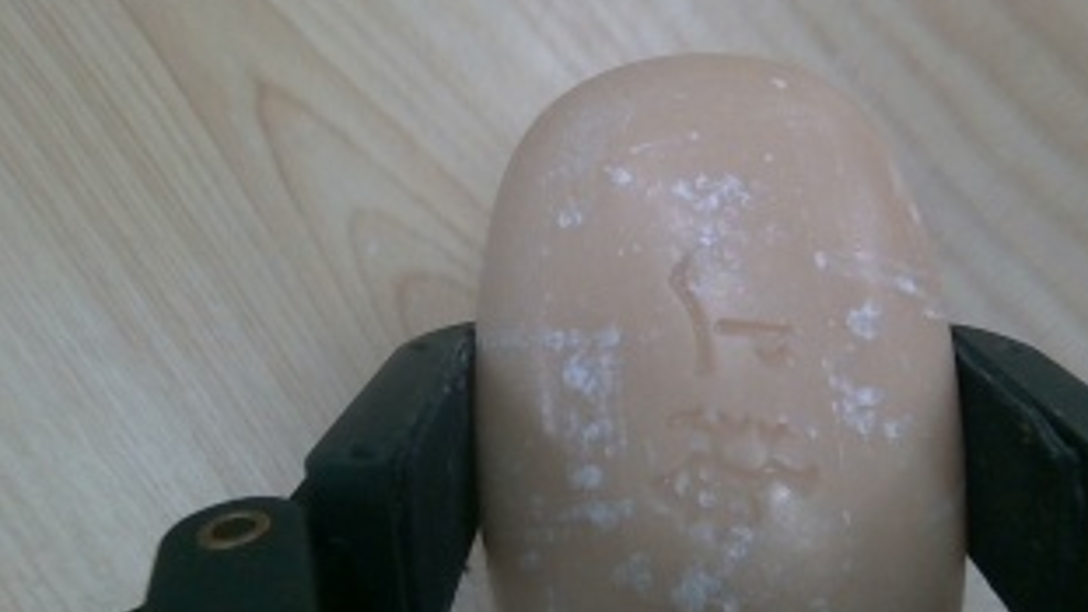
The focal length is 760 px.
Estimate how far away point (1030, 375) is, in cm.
7.9
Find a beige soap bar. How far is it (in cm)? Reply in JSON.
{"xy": [718, 417], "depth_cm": 6.9}
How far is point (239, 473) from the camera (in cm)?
12.8
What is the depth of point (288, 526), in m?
0.064
